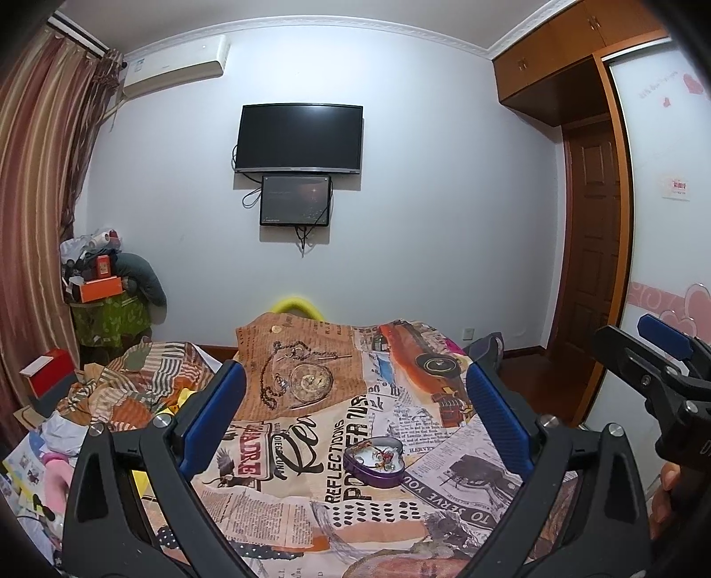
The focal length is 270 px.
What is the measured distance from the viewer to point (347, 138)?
1425mm

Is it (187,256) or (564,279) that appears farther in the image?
(564,279)

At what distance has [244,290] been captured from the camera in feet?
5.18

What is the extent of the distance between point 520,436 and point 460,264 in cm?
181.6

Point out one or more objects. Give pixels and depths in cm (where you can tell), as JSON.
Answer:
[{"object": "red box", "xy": [47, 371]}, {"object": "newspaper-print bedspread", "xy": [311, 503], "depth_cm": 29.2}, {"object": "wall TV", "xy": [300, 138], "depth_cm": 138.4}, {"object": "wooden door", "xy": [591, 267]}, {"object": "rumpled striped blanket", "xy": [133, 383], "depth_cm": 73.3}, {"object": "purple heart-shaped tin", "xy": [374, 461], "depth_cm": 37.2}]

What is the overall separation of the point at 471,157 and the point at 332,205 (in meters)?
1.02

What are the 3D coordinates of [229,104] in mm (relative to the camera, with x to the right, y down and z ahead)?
(-806, -1162, 1321)

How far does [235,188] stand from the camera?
1.45 meters

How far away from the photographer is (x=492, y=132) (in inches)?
62.54

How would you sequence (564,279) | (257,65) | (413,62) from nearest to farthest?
(257,65) → (413,62) → (564,279)

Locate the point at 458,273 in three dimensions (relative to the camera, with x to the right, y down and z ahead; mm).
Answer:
(691, -86, 1763)

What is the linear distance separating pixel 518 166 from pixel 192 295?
8.176ft

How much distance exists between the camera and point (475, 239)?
172.9 centimetres

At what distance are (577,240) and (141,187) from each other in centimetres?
320.8

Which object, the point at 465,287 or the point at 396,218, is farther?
the point at 465,287

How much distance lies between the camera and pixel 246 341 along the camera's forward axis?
80.8cm

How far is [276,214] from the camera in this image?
1452 millimetres

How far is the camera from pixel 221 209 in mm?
1461
